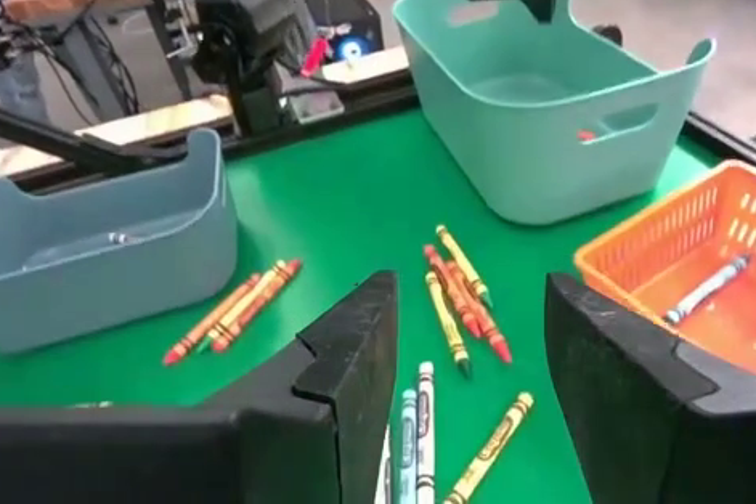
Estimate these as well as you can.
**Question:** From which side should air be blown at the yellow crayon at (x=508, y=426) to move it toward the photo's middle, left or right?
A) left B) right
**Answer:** B

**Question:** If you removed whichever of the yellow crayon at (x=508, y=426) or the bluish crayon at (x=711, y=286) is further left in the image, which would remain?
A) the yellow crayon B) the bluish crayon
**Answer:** B

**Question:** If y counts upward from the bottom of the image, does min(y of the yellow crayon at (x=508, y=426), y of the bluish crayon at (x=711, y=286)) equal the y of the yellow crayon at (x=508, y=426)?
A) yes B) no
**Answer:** A

